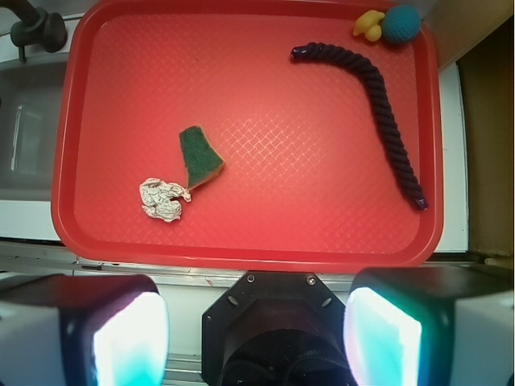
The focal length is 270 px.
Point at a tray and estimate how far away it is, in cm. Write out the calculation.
Position in the image: (242, 241)
Edges: (59, 137), (439, 137)
Size in pixels = 439 - 59 = 380 px
True size ≈ 40.5 cm
Depth = focal length * true size / size in pixels = 270 * 40.5 / 380 = 28.8 cm
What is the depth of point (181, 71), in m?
0.290
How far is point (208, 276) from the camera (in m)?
0.279
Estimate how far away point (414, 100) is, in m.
0.280
